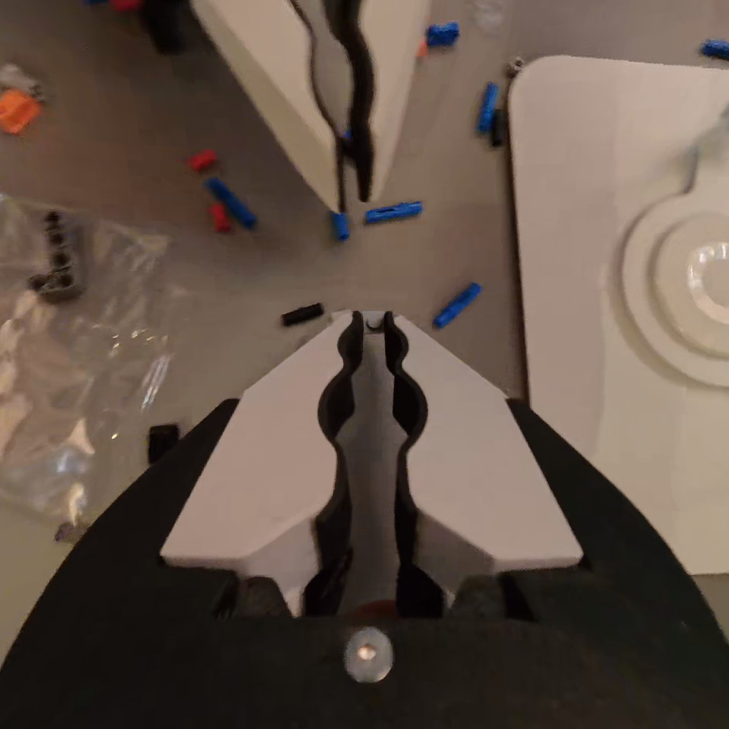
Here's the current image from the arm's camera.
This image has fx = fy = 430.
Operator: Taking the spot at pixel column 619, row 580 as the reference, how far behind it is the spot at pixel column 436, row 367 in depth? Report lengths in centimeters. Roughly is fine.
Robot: Around 4cm, I think.
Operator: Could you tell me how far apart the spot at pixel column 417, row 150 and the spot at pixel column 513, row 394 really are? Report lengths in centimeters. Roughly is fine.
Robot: The distance is about 11cm.
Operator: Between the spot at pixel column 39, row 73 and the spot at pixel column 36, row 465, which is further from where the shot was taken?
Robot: The farther one is the spot at pixel column 39, row 73.
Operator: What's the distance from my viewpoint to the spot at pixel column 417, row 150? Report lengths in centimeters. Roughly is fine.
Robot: Looks like 19cm.
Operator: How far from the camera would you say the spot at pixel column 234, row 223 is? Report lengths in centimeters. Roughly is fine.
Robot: Close to 18cm.
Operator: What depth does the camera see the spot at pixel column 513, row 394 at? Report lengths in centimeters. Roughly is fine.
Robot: It's 17cm away.
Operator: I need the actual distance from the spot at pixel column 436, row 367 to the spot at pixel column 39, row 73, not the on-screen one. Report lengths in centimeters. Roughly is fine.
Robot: 21cm
